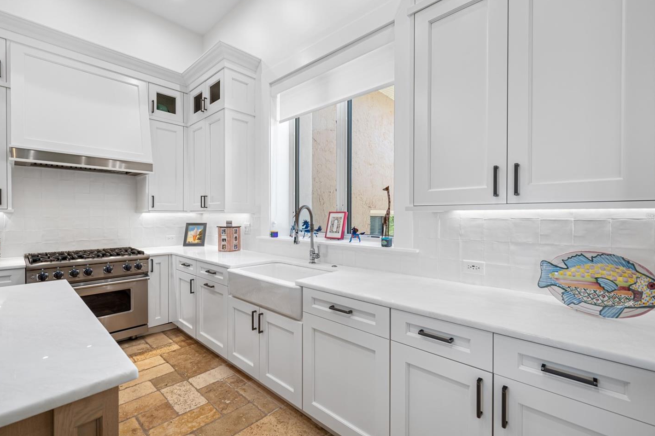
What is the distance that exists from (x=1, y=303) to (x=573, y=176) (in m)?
2.37

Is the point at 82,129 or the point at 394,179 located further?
the point at 82,129

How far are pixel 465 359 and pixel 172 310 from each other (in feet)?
10.1

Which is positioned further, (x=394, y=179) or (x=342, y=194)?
(x=342, y=194)

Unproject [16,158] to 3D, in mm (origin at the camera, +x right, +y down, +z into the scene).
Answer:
(-2582, -492, 2506)

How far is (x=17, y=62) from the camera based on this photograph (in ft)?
8.46

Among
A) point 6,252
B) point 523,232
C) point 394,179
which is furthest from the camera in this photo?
point 6,252

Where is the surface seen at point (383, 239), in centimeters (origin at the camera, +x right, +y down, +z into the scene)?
(40, 16, 225)

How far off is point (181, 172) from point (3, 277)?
1839mm

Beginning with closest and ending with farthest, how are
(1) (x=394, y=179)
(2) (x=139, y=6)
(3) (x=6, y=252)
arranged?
1. (1) (x=394, y=179)
2. (3) (x=6, y=252)
3. (2) (x=139, y=6)

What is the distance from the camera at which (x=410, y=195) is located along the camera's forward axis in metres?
1.78

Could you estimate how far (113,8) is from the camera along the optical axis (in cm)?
348

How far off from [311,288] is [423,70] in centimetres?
137

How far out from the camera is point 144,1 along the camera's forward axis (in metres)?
3.57

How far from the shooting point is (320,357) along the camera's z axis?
5.87ft

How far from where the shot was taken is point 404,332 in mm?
1434

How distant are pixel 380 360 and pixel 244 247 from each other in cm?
230

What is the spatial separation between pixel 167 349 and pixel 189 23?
396 cm

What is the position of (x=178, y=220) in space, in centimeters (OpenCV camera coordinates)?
(-195, 3, 401)

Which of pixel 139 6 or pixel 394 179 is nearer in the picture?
pixel 394 179

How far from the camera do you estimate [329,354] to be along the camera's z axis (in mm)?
1740

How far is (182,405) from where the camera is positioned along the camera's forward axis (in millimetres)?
2105

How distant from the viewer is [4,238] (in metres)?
2.84
